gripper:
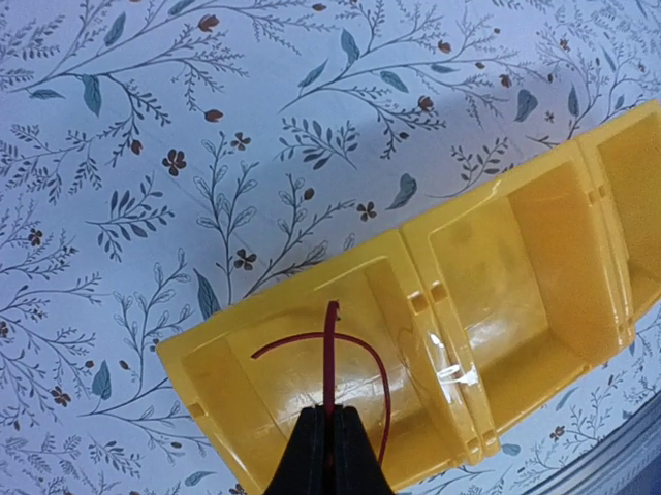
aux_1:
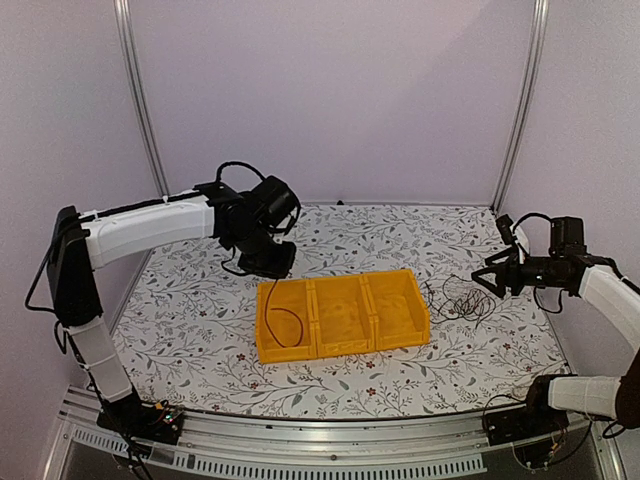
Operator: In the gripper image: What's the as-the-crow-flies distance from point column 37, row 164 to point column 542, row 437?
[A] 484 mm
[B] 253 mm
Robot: [A] 484 mm
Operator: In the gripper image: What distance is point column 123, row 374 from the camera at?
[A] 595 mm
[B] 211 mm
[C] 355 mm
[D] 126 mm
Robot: [B] 211 mm
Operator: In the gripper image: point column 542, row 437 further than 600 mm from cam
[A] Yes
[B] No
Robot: [B] No
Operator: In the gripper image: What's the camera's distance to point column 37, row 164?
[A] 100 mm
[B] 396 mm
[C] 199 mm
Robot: [C] 199 mm
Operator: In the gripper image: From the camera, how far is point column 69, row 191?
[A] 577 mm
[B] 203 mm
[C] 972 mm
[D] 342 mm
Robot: [B] 203 mm
